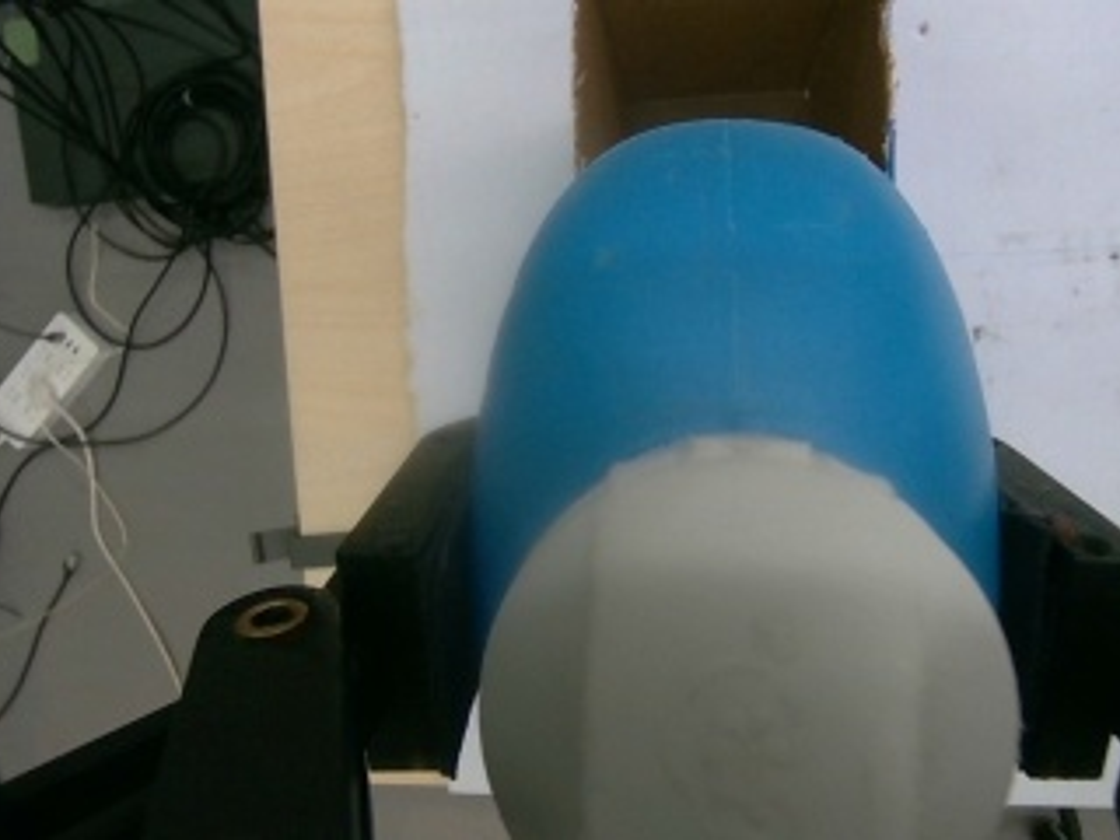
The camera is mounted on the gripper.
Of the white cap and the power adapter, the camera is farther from the power adapter.
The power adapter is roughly 105 mm across.
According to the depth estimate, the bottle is 65 mm from the camera.
